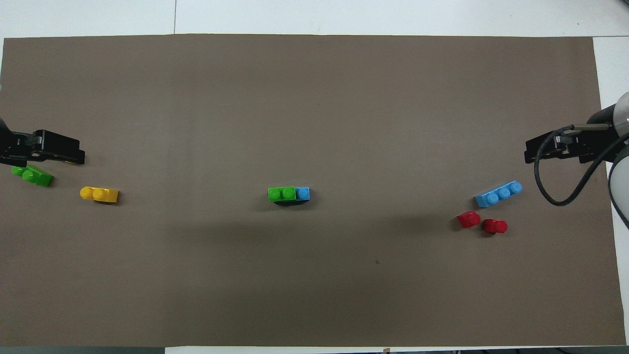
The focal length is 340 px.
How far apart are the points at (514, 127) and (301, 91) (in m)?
0.562
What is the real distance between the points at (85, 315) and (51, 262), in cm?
16.1
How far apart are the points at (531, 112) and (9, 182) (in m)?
1.353
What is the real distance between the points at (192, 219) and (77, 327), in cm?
37.1
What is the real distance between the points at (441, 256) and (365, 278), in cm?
19.5
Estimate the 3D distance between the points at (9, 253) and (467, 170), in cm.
116.9
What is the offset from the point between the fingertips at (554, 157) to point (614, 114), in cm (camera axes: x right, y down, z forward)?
-3.6, -4.4, -15.2
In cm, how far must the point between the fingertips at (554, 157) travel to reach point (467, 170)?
29.0
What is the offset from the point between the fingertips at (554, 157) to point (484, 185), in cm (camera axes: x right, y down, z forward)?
2.8, 5.4, 28.8
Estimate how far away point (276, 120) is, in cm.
87.5
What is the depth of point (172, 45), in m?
0.894
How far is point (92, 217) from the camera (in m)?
0.844
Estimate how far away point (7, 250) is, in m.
0.842
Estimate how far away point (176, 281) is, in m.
0.820
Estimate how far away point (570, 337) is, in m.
0.812
